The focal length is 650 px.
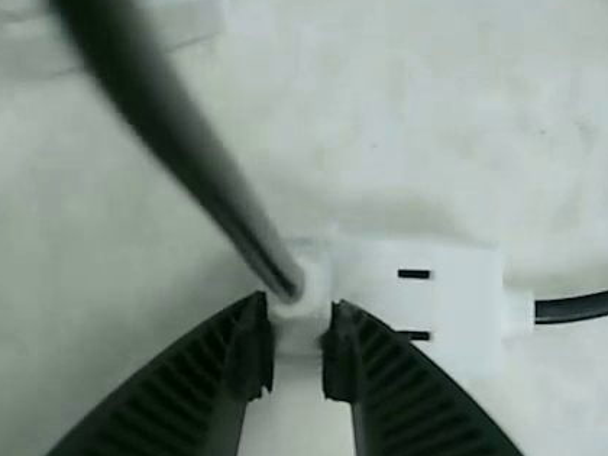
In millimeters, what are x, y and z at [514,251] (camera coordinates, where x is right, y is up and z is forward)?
(44, -5, 133)

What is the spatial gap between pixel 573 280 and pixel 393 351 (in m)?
0.04

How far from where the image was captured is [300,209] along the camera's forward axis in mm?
136

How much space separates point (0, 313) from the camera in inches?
5.38

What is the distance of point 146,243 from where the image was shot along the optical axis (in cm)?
13.7

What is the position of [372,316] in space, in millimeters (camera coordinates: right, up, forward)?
(13, -17, 127)

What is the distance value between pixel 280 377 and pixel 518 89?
3.09 inches

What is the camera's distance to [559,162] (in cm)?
13.5

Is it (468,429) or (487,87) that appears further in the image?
(487,87)

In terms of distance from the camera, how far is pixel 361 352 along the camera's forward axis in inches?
4.56

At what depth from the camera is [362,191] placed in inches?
5.36

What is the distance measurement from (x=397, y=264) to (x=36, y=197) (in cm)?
7.6

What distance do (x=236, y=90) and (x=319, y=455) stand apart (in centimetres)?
7.7

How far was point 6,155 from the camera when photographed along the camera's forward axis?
140mm

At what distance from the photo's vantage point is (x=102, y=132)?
0.14 meters

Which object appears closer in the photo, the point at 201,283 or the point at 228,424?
the point at 228,424

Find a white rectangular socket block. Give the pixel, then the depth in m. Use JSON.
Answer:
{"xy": [424, 294], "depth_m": 0.132}

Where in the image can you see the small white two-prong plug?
(303, 283)

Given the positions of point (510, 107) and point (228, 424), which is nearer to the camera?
point (228, 424)
